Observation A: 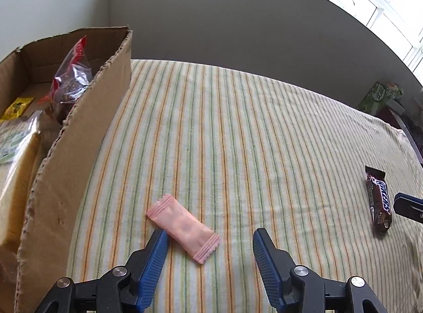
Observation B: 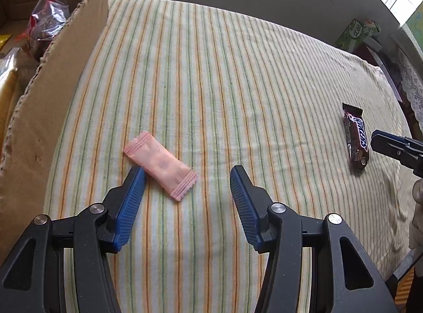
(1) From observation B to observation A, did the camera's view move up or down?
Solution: up
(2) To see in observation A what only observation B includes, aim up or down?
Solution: down
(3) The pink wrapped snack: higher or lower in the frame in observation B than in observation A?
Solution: higher
